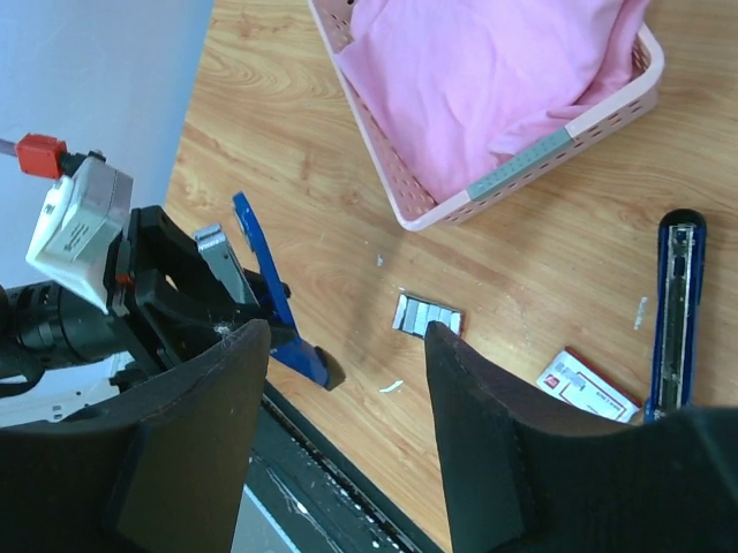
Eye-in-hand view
- range delta pixel x=466, y=272 minus pixel x=720, y=171: 120 mm.
- straight-line distance pixel x=497, y=118 to pixel x=723, y=355: 240 mm.
- Euclidean distance pixel x=702, y=392 to pixel x=466, y=272: 204 mm.
- lens-to-pixel x=702, y=392 distance: 317 mm.
- est. distance pixel x=720, y=171 to pixel x=134, y=402: 386 mm.
- more distant of pixel x=723, y=355 / pixel x=356, y=514: Pixel x=356, y=514.
